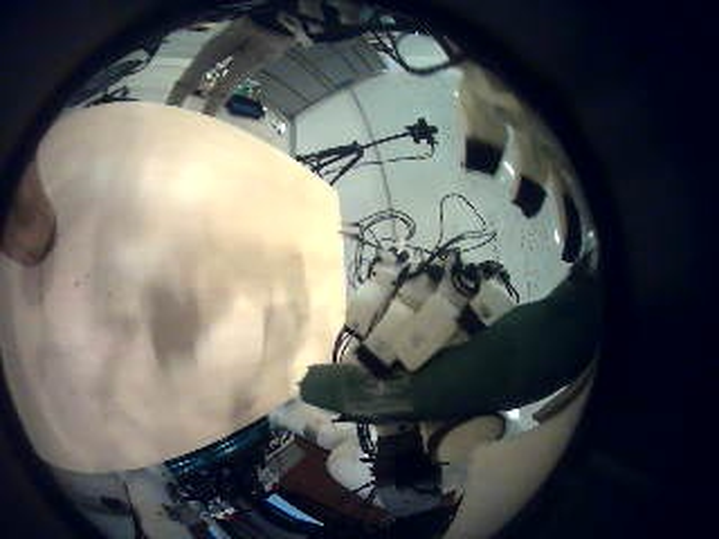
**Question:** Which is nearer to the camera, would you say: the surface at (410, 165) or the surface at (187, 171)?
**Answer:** The surface at (187, 171)

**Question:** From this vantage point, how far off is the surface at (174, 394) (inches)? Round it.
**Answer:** 8 inches

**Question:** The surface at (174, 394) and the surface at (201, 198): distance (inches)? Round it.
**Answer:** 13 inches

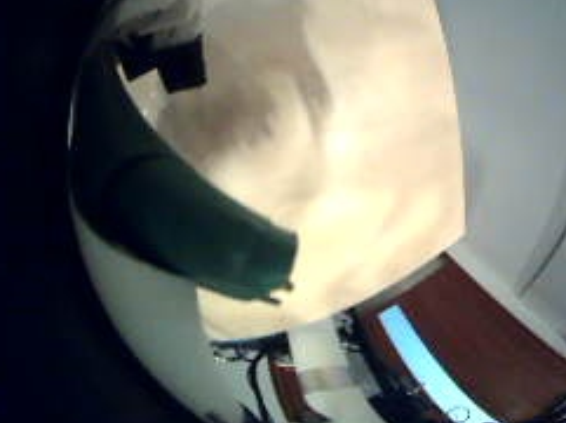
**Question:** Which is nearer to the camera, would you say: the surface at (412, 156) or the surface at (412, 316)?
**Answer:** The surface at (412, 156)

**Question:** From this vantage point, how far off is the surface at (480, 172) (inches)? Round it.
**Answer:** 17 inches

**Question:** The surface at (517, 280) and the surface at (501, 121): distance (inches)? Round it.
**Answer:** 41 inches

